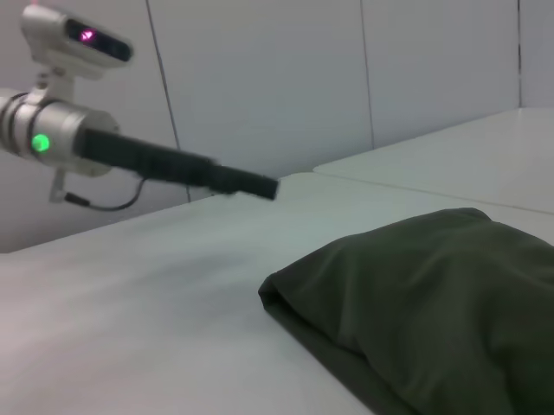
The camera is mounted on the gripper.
As for the spot at pixel (409, 95) and the spot at pixel (9, 303), the farther away is the spot at pixel (409, 95).
The spot at pixel (22, 227) appears at a camera distance of 80.4cm.
The spot at pixel (260, 157) lies at roughly 96.8cm from the camera.
Checking the spot at pixel (498, 90) against the spot at pixel (363, 22), the one with less depth is the spot at pixel (363, 22).
The spot at pixel (362, 201) lies at a distance from the spot at pixel (363, 22) of about 45.6cm.
